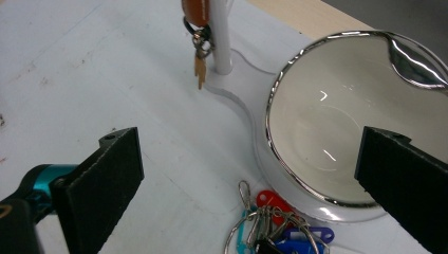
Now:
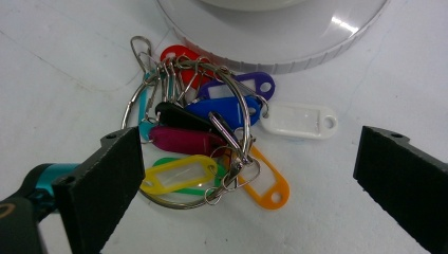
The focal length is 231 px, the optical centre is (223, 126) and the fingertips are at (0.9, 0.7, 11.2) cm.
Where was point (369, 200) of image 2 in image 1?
out of view
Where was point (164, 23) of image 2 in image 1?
[259, 171]
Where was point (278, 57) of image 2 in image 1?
[339, 219]
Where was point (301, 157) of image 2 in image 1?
out of view
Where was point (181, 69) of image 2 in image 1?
[274, 215]
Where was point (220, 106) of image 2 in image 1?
[298, 247]
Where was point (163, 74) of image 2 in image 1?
[260, 215]
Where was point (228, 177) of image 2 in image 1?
out of view
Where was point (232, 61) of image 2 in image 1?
[309, 216]
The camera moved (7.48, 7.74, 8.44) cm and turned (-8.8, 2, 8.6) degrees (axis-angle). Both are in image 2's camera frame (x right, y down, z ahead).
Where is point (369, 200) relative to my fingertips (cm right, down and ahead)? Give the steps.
Match in image 1: out of view, so can't triangulate
Depth ≈ 13.4 cm
Right of the camera = (x - centre x) * depth / focal length = (369 - 223) * 13.4 / 231 = 8.5 cm
Down from the camera = (y - centre y) * depth / focal length = (200 - 126) * 13.4 / 231 = 4.3 cm
Offset = (right, down, depth) - fingertips = (8.5, 4.3, 13.4) - (0.9, 0.7, 11.2) = (7.6, 3.6, 2.2) cm
Between the fingers? no
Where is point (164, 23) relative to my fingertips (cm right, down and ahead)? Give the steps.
Match in image 1: (259, 171)
Lens distortion: small
Without the rotation = (259, 171) rotated by (8.8, -2, -8.6) degrees = (254, 130)
Shift in y = 130 - 23 = 107 px
Pixels from centre = 130 - 126 = 4 px
Depth = (focal length * move down - pixels from centre * move ahead) / shift = (231 * 7.74 - 4 * 8.44) / 107 = (1787.94 - 33.76) / 107 = 1754.18 / 107 = 16.4 cm
Right of the camera = (x - centre x) * depth / focal length = (164 - 223) * 16.4 / 231 = -4.2 cm
Down from the camera = (y - centre y) * depth / focal length = (23 - 126) * 16.4 / 231 = -7.3 cm
Offset = (right, down, depth) - fingertips = (-4.2, -7.3, 16.4) - (0.9, 0.7, 11.2) = (-5.1, -8.0, 5.2) cm
Between the fingers? no
